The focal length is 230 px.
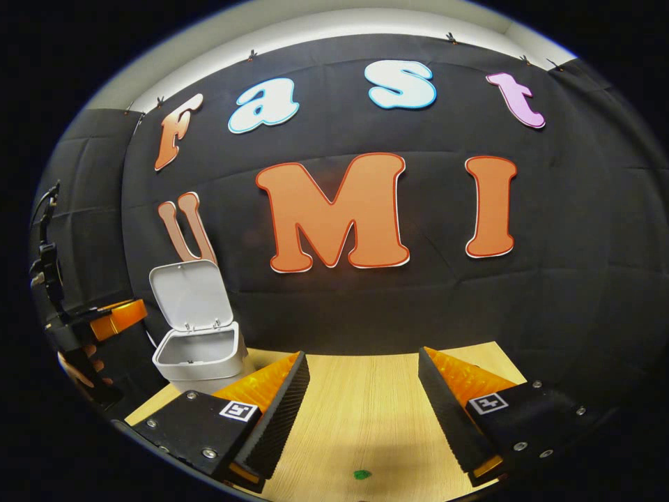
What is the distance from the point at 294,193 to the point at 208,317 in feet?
1.29

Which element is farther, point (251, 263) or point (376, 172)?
point (251, 263)

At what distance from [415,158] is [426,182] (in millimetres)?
72

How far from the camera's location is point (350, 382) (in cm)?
54.3

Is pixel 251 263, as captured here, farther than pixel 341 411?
Yes

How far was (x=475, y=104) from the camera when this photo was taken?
40.2 centimetres

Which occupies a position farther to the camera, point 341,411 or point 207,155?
point 207,155

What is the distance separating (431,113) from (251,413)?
0.67 meters

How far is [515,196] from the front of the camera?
17.34 inches

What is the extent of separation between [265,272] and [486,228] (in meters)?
0.61

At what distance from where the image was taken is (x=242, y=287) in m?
0.62

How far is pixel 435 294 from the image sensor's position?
54.6 centimetres

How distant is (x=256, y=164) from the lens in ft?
1.79

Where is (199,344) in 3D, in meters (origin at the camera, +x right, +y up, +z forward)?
(-0.347, -0.260, 0.441)

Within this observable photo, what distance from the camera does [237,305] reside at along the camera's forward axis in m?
0.64

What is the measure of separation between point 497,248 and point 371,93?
587mm

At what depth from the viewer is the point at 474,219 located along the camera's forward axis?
477 millimetres

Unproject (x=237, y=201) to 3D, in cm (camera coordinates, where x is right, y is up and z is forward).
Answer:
(-27.0, 15.5, 56.8)

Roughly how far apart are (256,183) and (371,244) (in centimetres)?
35.1

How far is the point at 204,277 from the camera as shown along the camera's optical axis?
440 millimetres

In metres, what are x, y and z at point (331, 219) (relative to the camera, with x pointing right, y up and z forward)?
(-0.008, 0.085, 0.523)
